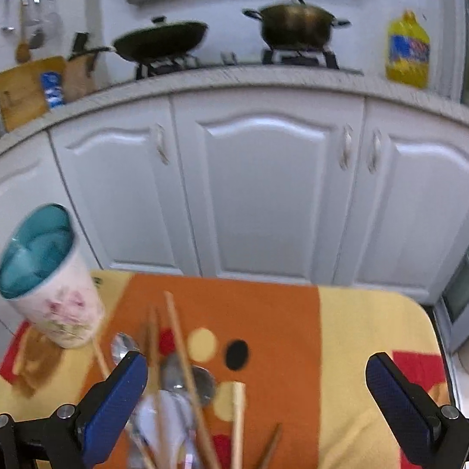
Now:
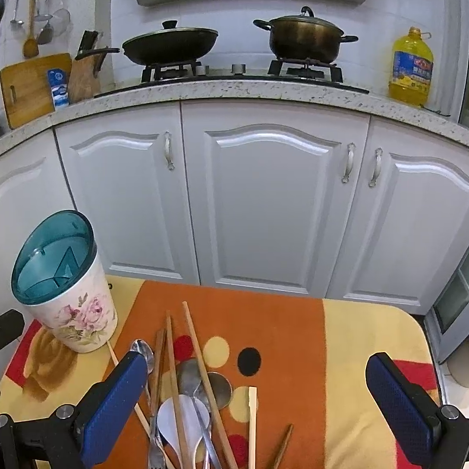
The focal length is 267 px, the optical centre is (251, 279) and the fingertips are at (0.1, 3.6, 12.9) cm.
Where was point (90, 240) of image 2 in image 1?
[73, 233]
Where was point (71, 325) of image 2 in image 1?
[53, 320]
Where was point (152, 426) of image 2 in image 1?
[133, 424]
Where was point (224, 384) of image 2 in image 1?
[209, 380]
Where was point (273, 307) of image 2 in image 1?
[264, 297]
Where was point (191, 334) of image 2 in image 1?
[173, 326]
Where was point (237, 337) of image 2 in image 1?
[224, 329]
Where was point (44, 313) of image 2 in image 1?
[25, 307]
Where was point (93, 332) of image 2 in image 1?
[76, 326]
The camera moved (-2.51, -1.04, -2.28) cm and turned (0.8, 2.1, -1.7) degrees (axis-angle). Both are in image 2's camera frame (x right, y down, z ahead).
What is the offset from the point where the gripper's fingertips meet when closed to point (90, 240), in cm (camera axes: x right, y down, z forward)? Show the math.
Match in image 1: (73, 233)
Lens distortion: too large to triangulate
Depth by eye ≈ 24.7 cm
Right of the camera ≈ -17.3 cm
Down from the camera ≈ -4.3 cm
From the fingertips = (right, down, depth) - fingertips = (-17.3, -4.3, 24.7) - (0.1, 3.6, 12.9) = (-17.4, -7.9, 11.8) cm
Would closing now pinch that exact spot? no
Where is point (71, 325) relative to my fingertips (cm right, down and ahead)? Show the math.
Match in image 1: (53, 320)
Lens distortion: too large to triangulate
Depth by eye ≈ 24.2 cm
Right of the camera ≈ -19.9 cm
Down from the camera ≈ 5.1 cm
From the fingertips = (right, down, depth) - fingertips = (-19.9, 5.1, 24.2) - (0.1, 3.6, 12.9) = (-20.0, 1.5, 11.3) cm
Would closing now pinch that exact spot? no
